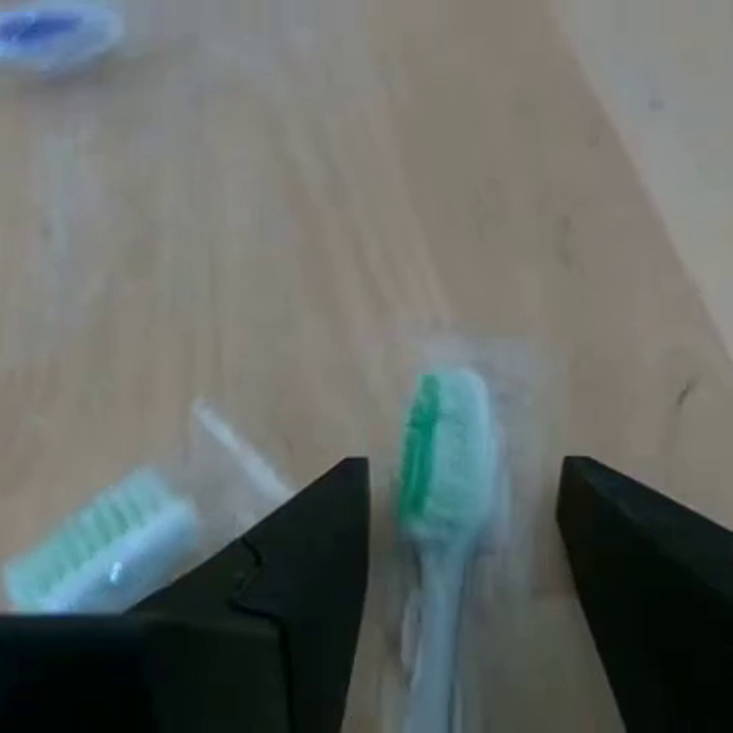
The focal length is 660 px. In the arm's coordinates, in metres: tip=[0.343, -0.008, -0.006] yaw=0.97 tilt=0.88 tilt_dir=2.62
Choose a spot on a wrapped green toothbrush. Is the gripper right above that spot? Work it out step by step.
Wrapped green toothbrush: at (436, 489)
Where the gripper would land: (464, 481)
Offset right in the image ≈ -0.004 m
Offset up in the image ≈ -0.004 m
Image right, in the arm's axes = (cos(yaw), sin(yaw)) = (cos(0.97), sin(0.97)) = (0.565, 0.825)
Image up, in the arm's axes = (-sin(yaw), cos(yaw)) = (-0.825, 0.565)
Move = offset right × image right + offset up × image up = -0.004 × (0.565, 0.825) + (-0.004) × (-0.825, 0.565) = (0.001, -0.006) m
Target = tip + move = (0.343, -0.008) + (0.001, -0.006) = (0.344, -0.014) m
Length of the move = √(0.001² + (-0.006)²) = 0.006 m
Lined up (within 0.02 m)? 0.006 < 0.02, so yes
